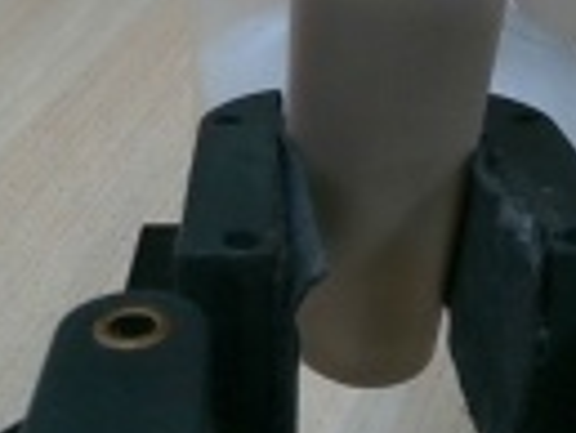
From where the picture was taken, the surface at (404, 430) is about 5.4 in away.
From the surface at (109, 337) to the surface at (122, 29) it is 5.1 in.
By my estimate, the surface at (122, 29) is 7.5 in from the camera.
When the surface at (270, 127) and the surface at (350, 421) are compared by distance to the camera, the closer is the surface at (270, 127).
In this image, the depth of the surface at (270, 171) is roughly 3.2 in.
